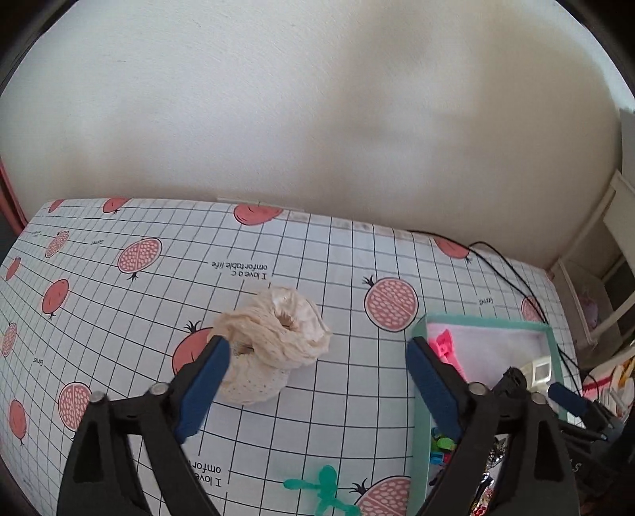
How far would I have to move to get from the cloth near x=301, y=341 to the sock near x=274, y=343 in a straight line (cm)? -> Straight line: 2.3 cm.
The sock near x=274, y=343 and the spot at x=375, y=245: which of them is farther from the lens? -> The spot at x=375, y=245, by depth.
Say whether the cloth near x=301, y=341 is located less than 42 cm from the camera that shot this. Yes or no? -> Yes
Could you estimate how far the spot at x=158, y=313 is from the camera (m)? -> It's roughly 0.212 m from the lens.
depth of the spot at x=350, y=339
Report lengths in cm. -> 22.1 cm.
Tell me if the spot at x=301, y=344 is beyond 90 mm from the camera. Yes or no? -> Yes
